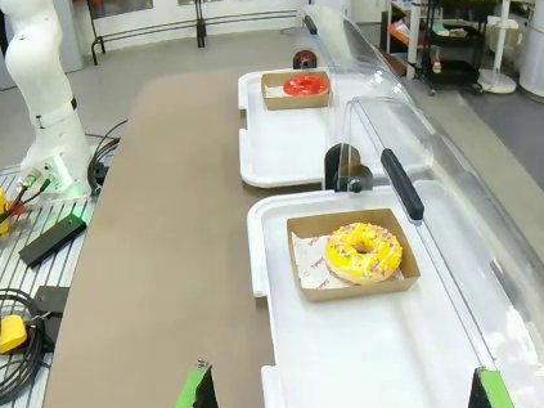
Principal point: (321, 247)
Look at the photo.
- What would the coordinates of the yellow donut be in the camera's reference frame (x right, y down, z forward), in cm?
= [5.3, 0.7, 57.0]
